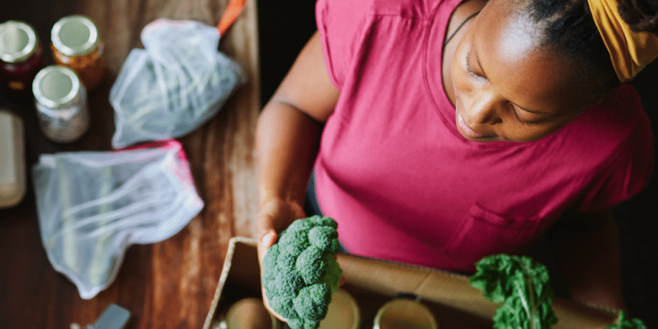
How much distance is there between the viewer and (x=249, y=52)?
1233mm

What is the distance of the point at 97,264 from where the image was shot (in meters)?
0.99

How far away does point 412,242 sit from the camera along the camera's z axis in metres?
1.08

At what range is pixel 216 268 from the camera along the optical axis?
103cm

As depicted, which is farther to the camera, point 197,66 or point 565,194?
point 197,66

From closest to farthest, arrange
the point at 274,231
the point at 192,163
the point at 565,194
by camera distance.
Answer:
the point at 274,231, the point at 565,194, the point at 192,163

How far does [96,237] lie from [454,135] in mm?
743

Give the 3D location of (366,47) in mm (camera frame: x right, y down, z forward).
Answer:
(66, -209, 882)

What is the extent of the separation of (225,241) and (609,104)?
0.79 m

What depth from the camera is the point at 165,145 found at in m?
1.12

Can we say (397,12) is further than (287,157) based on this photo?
No

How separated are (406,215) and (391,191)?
71mm

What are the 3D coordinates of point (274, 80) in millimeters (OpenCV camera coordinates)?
(-193, -298, 1762)

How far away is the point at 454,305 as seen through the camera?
95cm

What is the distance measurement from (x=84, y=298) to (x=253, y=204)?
1.24ft

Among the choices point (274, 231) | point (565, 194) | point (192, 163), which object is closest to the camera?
point (274, 231)

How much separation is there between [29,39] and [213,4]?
43 cm

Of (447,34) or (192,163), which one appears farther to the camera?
(192,163)

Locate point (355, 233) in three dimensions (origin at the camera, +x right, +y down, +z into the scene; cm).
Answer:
(6, 16, 112)

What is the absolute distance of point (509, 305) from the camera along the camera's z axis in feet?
2.84

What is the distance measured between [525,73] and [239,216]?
693mm

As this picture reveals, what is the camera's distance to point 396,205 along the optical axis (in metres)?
1.02

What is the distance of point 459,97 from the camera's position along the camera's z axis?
29.4 inches
